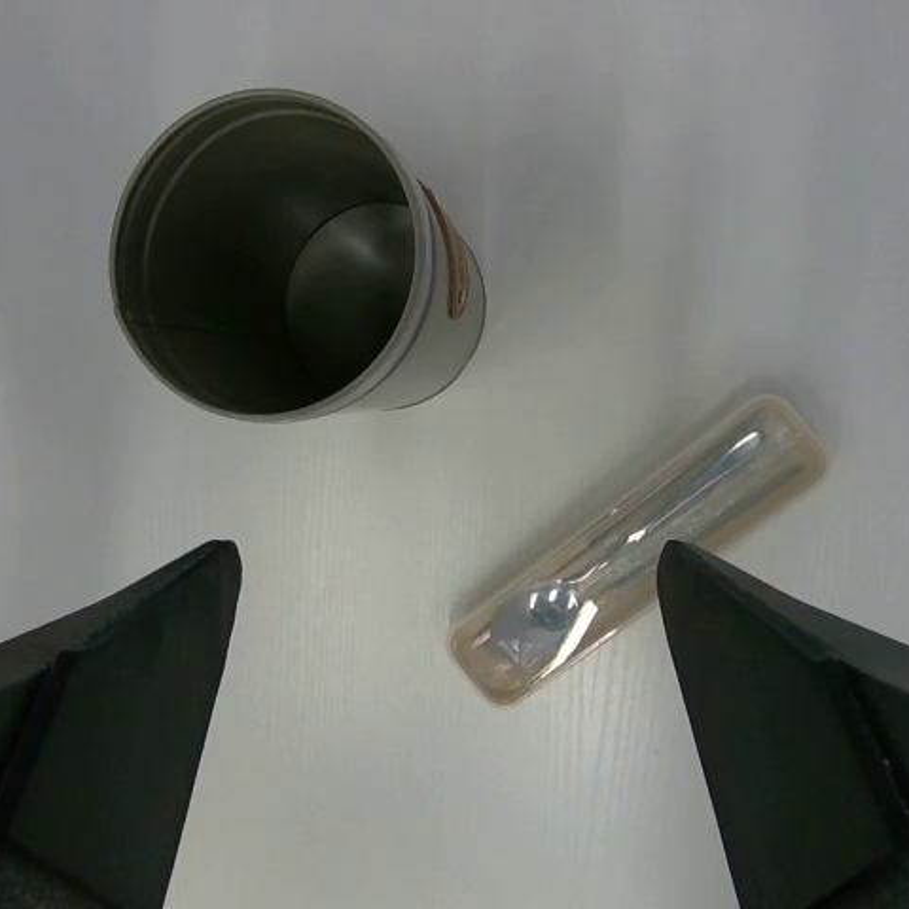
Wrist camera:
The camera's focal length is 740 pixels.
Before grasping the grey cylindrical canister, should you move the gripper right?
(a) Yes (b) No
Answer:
b
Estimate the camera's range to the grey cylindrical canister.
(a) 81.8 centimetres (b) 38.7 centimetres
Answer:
b
